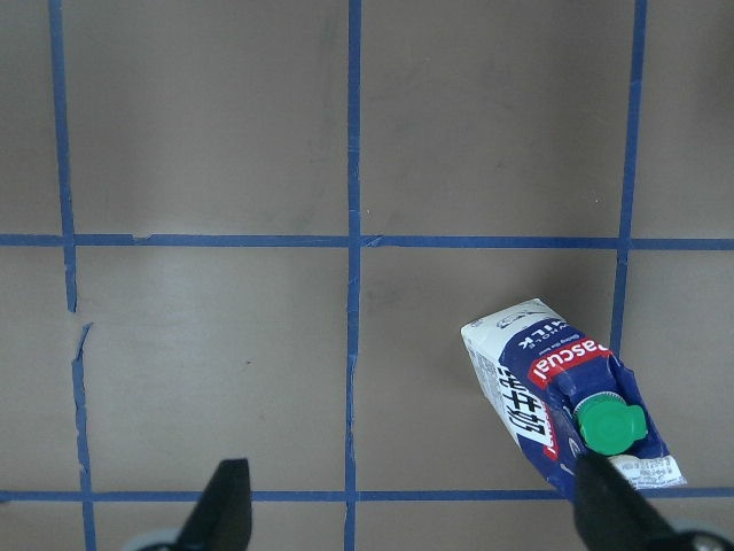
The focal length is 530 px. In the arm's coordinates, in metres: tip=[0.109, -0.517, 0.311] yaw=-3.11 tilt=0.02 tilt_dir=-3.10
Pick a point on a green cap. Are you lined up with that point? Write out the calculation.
Green cap: at (610, 424)
Going straight down, the gripper lands at: (378, 308)
Offset right in the picture ≈ 0.122 m
Offset up in the picture ≈ -0.038 m
Picture right, in the arm's axes = (cos(yaw), sin(yaw)) = (cos(-3.11), sin(-3.11)) = (-1.000, -0.032)
Picture up, in the arm's axes = (-sin(yaw), cos(yaw)) = (0.032, -1.000)
Move = offset right × picture right + offset up × picture up = 0.122 × (-1.000, -0.032) + (-0.038) × (0.032, -1.000) = (-0.123, 0.034) m
Target = tip + move = (0.109, -0.517) + (-0.123, 0.034) = (-0.014, -0.483) m
Distance to move = √((-0.123)² + 0.034²) = 0.128 m
Lined up (within 0.02 m)? 0.128 ≥ 0.02, so no
